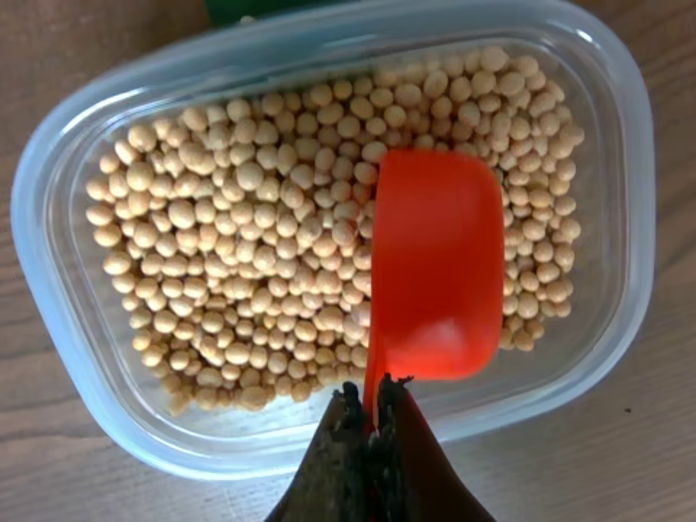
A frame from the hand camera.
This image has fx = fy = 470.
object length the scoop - 5cm
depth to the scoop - 10cm
